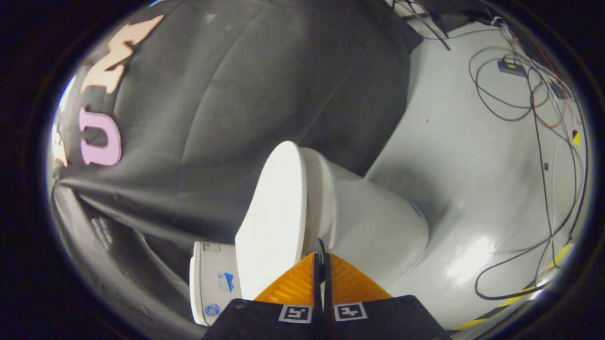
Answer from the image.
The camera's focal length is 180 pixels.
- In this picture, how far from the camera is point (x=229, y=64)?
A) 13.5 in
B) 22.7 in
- A) 13.5 in
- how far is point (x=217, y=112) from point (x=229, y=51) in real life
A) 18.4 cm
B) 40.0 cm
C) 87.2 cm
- A) 18.4 cm
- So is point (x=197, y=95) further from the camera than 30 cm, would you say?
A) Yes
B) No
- A) Yes
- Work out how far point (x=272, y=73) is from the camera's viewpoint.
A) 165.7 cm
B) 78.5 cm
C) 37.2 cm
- C) 37.2 cm
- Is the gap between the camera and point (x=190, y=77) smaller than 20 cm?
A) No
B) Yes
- A) No
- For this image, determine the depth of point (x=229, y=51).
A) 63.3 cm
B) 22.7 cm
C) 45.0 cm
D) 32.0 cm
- D) 32.0 cm
